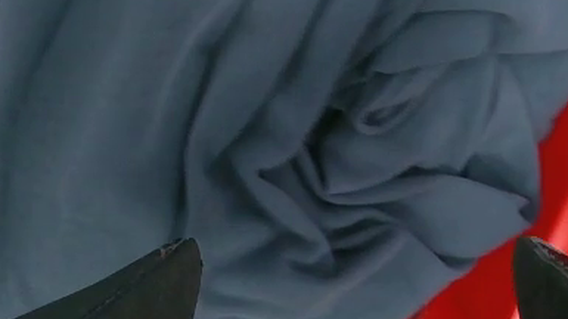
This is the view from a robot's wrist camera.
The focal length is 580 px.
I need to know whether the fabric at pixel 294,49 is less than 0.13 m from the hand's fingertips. Yes
